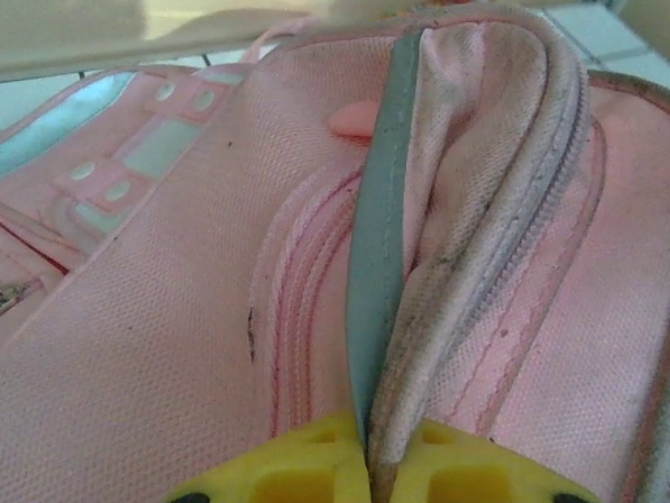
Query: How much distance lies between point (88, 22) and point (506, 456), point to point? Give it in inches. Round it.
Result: 19 inches.
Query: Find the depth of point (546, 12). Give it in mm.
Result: 589 millimetres.
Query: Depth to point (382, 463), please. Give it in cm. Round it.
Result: 7 centimetres.
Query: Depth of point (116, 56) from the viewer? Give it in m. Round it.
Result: 0.44 metres.
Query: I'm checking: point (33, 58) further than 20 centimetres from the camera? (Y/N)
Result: Y.
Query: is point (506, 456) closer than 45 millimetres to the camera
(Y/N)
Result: N.
